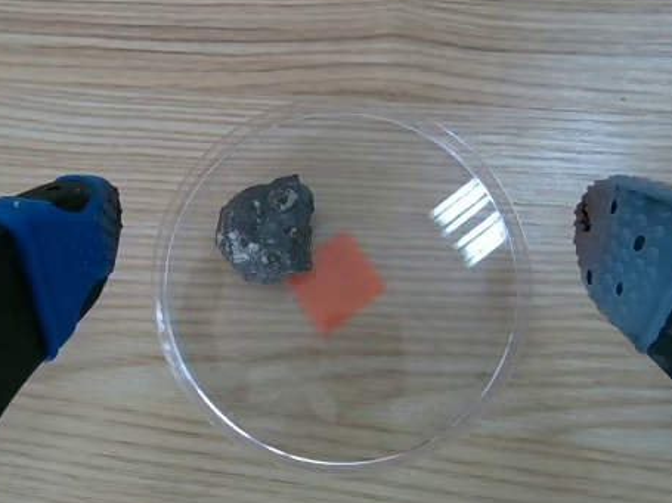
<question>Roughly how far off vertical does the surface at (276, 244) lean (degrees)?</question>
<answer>81</answer>
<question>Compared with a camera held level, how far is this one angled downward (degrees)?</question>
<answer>79</answer>
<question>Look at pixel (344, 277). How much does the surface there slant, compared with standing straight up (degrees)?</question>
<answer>89</answer>
